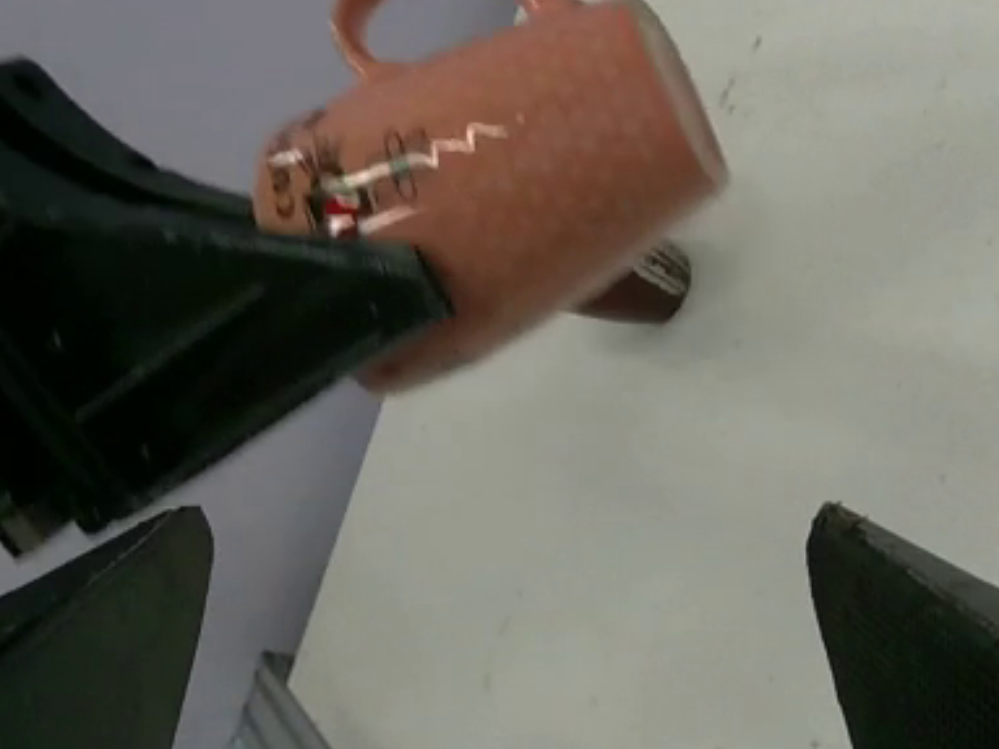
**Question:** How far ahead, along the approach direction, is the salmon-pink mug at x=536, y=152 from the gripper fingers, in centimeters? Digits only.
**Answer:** 7.6

